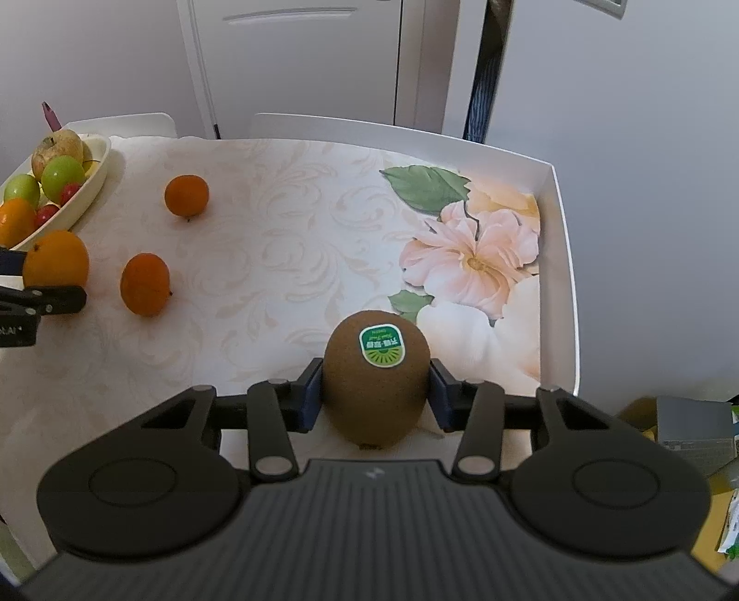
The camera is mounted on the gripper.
Looking at this photo, what's the depth of pixel (352, 318)?
a: 28cm
b: 8cm
c: 55cm
d: 15cm
d
what is distance of pixel (514, 111) to the camera
a: 11cm
b: 23cm
c: 16cm
b
For this image, determine the depth of pixel (338, 63).
a: 25cm
b: 93cm
c: 48cm
b
Need the closer of pixel (284, 225) and pixel (610, 262) to the camera.
a: pixel (610, 262)
b: pixel (284, 225)
b
Depth of pixel (97, 170) from the viewer?
a: 24cm
b: 15cm
c: 38cm
a
How far away does pixel (433, 285) sit from the point where this was shot?
a: 29cm
b: 21cm
b
how far is pixel (610, 262) from pixel (514, 111) in real life
a: 43cm
b: 20cm
b
